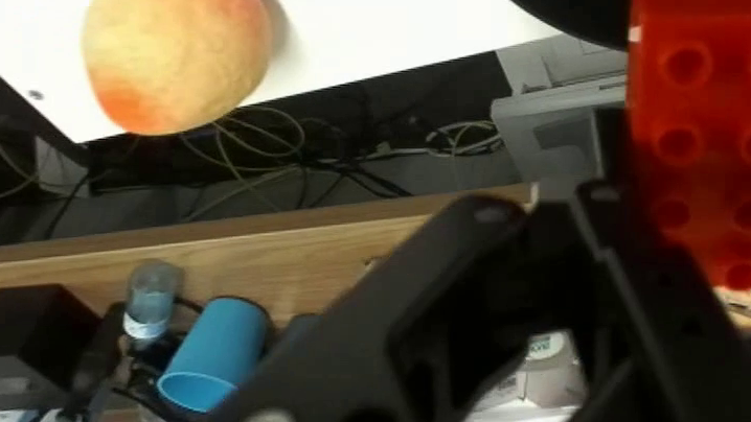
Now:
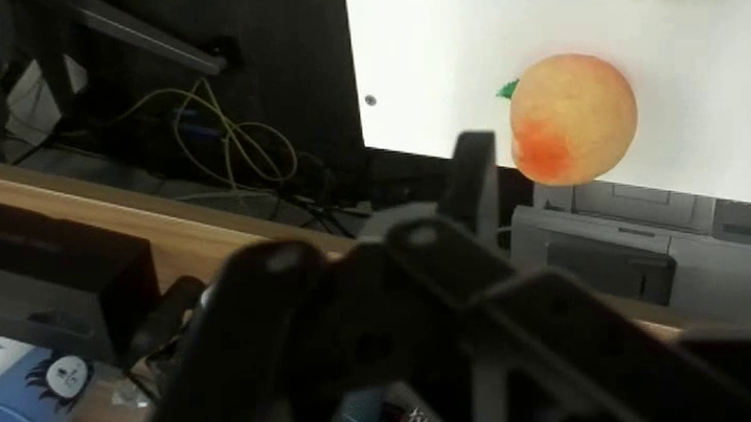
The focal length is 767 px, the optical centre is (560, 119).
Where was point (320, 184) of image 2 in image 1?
[333, 142]
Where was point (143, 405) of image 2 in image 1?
out of view
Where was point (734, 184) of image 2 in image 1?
[444, 39]
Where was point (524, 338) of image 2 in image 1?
on the gripper
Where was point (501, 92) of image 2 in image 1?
hidden
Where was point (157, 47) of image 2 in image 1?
hidden
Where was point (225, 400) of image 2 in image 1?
on the gripper
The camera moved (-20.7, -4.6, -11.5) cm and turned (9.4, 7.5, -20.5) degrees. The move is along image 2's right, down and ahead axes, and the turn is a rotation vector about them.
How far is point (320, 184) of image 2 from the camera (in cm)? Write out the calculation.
Match in image 1: (333, 142)
Lens distortion: small
Corrected for the turn = (333, 142) rotated by (-9.4, -7.5, 20.5) degrees = (202, 166)
Disparity in x = 202 − 320 = -118 px
Pixels from centre = 202 − 560 = -358 px
Depth = (focal length × move right − pixels from centre × move ahead) ÷ disparity = (767 × (-20.7) − (-358) × (-11.5)) ÷ (-118) = (-15876.9 − 4117) ÷ (-118) = -19993.9 ÷ (-118) = 169.4 cm
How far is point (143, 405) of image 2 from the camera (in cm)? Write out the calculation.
Match in image 1: out of view, so can't triangulate
Depth ≈ 87.9 cm
